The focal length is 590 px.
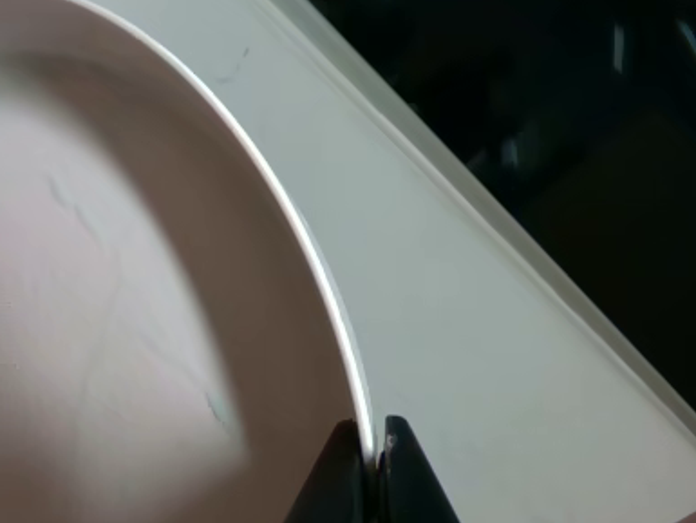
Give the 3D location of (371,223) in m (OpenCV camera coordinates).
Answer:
(0.023, -0.036, 0.545)

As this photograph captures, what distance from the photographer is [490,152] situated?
550 mm

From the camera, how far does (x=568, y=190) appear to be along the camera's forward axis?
0.574 metres

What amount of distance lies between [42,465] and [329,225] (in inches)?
15.75

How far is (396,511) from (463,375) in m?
0.612

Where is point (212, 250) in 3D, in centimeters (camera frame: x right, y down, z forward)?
(-3.2, -0.3, 14.0)

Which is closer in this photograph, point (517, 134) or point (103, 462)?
point (103, 462)

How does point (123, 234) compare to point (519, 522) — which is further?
point (519, 522)

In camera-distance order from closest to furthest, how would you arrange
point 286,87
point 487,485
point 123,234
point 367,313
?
1. point 123,234
2. point 286,87
3. point 367,313
4. point 487,485

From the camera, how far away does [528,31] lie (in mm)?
496

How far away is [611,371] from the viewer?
674mm

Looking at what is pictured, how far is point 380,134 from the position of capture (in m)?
0.501

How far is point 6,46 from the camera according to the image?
0.136m

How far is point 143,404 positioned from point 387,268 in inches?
17.08

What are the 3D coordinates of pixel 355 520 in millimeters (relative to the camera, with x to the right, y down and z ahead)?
(1, 28, 65)

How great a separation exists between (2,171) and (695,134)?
0.586 metres

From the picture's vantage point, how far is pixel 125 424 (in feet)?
0.496

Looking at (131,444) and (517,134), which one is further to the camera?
(517,134)

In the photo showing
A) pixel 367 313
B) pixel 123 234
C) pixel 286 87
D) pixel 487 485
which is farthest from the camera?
pixel 487 485

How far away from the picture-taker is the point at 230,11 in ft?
1.435

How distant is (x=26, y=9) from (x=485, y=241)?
48.5 centimetres

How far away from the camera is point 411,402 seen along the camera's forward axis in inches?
26.43

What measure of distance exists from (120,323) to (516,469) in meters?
0.707
